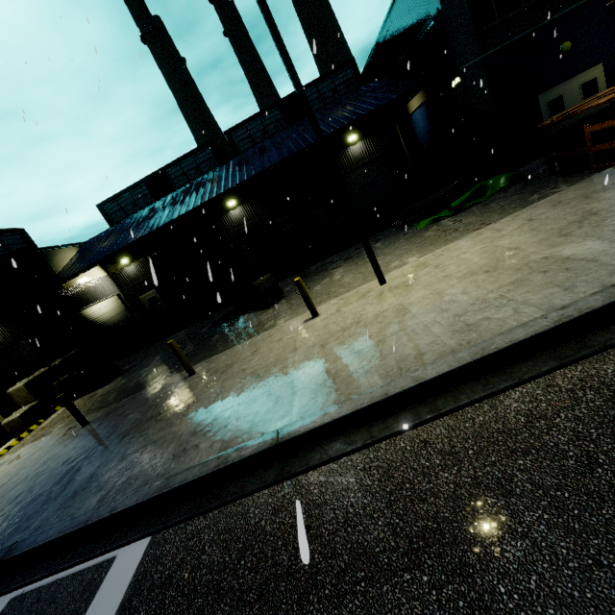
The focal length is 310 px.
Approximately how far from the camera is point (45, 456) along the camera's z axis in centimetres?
860

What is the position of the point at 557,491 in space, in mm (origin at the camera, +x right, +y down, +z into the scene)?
(2064, 1517, 2535)

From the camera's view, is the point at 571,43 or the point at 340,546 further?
the point at 571,43

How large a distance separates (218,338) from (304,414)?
8321 mm

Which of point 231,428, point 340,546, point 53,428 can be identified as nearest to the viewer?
point 340,546

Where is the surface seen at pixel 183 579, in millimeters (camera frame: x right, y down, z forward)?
(-1385, 3032, 3422)

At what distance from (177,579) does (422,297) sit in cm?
590

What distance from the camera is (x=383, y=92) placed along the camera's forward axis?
16656 millimetres

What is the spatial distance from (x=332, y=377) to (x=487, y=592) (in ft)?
10.8

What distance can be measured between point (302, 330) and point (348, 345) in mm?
2260

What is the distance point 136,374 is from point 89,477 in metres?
7.80

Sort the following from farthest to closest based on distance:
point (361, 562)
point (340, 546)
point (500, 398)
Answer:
point (500, 398)
point (340, 546)
point (361, 562)

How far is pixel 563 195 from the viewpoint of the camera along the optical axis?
26.3 ft

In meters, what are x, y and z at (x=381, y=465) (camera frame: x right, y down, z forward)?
(0.85, 1.83, 3.56)

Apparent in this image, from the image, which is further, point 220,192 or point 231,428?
point 220,192

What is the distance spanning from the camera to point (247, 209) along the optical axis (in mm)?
22297

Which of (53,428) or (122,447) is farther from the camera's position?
(53,428)

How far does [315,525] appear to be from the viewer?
3270mm

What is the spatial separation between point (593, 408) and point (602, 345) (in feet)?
3.17

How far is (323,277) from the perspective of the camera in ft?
43.9

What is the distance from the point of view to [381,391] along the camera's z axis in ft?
14.0

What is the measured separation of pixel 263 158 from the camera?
17719mm

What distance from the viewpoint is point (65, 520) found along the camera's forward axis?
5.10 meters
